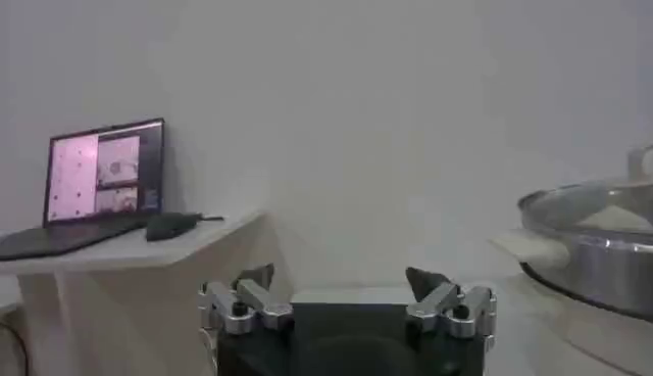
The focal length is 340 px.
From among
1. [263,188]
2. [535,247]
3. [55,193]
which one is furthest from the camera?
[55,193]

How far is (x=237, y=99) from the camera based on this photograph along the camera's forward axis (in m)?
0.815

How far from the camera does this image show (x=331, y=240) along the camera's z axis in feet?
2.597

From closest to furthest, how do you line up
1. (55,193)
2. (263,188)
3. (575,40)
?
(575,40), (263,188), (55,193)

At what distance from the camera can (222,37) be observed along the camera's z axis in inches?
31.91

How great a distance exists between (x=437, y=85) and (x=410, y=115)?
0.264ft

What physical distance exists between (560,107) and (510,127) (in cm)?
9.1

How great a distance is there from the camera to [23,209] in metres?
1.001

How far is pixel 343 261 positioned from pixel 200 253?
1.226 ft

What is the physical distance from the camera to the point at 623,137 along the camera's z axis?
61.6 centimetres

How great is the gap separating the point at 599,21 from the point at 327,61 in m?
0.510

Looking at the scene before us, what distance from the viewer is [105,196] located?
856mm

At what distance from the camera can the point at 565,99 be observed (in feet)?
2.086

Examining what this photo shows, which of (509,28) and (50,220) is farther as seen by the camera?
(50,220)

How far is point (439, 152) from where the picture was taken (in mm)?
712

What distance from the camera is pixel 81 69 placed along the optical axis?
0.916 meters

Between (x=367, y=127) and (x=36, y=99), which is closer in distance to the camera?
(x=367, y=127)

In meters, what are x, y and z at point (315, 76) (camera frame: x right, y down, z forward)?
(-0.019, -0.254, 0.762)

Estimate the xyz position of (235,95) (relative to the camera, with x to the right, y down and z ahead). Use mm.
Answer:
(-216, -225, 815)

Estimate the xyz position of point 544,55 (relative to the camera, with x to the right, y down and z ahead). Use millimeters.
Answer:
(419, -253, 636)

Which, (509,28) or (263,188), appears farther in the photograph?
(263,188)

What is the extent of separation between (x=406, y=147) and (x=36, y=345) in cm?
102.4

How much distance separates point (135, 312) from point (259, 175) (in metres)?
0.540
